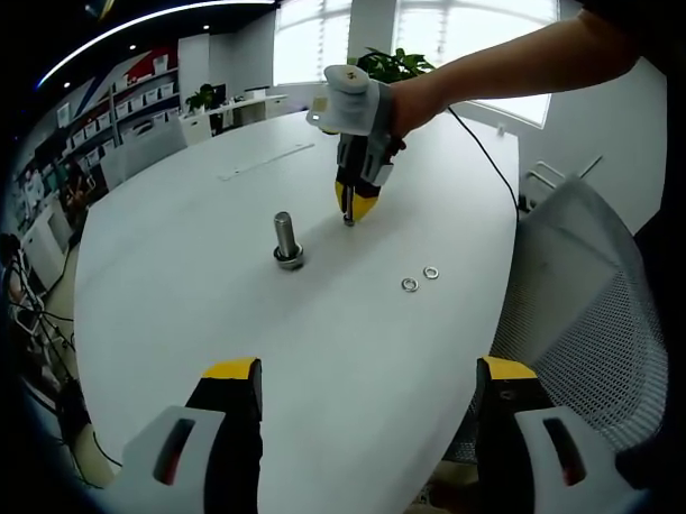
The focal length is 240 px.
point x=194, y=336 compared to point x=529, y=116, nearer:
point x=194, y=336
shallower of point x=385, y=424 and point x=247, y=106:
point x=385, y=424
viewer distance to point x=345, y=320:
0.227 m
